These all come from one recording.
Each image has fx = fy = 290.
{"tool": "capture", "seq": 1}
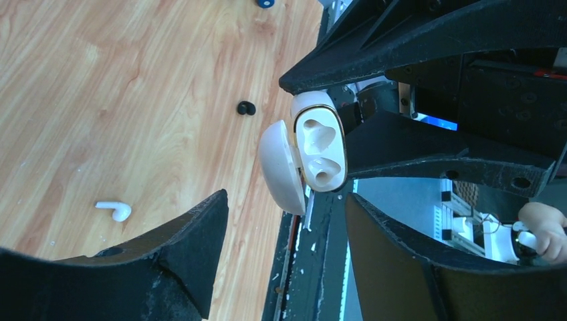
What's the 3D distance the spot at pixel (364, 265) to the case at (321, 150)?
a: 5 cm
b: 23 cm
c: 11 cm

a

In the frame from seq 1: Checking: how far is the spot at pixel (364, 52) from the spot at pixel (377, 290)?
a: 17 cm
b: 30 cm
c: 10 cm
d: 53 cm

c

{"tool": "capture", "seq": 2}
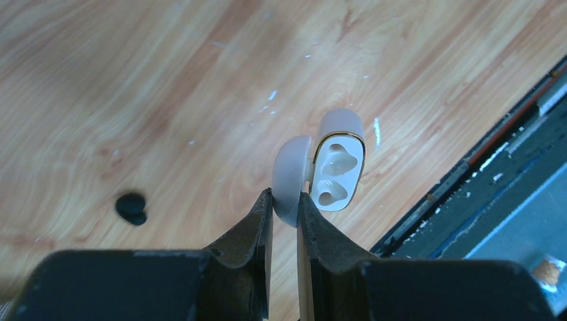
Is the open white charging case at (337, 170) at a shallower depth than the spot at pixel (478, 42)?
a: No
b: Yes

b

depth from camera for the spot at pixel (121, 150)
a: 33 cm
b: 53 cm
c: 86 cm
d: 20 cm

d

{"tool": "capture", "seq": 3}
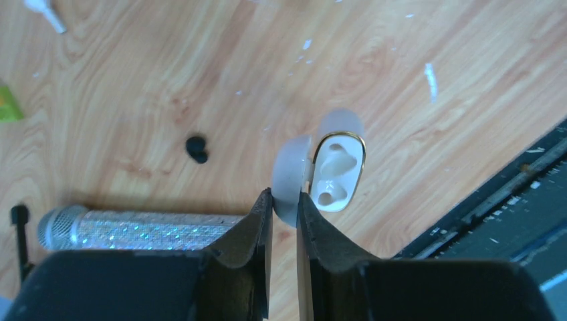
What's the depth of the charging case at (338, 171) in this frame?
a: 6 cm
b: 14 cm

b

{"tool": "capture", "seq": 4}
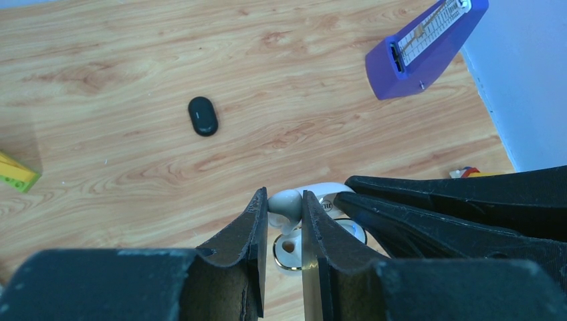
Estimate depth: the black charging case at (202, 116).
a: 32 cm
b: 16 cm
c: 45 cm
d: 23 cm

c

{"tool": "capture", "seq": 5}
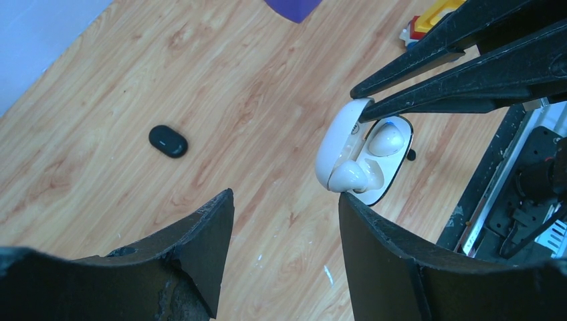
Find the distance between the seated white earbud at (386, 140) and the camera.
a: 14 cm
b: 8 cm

a

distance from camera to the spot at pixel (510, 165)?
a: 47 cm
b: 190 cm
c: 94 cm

a

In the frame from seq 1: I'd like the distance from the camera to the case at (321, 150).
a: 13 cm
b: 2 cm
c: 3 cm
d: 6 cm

a

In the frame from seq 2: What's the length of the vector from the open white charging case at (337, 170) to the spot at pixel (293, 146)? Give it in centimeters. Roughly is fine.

3 cm

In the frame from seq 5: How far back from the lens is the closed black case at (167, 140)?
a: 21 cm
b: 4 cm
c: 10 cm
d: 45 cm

d

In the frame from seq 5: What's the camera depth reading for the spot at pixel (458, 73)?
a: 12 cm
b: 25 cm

a

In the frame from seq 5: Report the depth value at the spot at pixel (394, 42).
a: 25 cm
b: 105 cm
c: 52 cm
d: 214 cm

c

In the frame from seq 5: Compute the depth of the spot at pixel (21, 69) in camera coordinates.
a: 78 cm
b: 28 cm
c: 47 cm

c

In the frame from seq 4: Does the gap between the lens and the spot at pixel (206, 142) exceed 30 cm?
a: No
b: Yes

b

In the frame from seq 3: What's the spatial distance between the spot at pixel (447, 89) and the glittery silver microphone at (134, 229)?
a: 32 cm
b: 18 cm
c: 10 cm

a

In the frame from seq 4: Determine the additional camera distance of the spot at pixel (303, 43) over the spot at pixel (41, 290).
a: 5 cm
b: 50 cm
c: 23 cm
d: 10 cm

b

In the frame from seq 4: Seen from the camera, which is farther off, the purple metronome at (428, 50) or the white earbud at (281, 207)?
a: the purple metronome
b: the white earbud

a

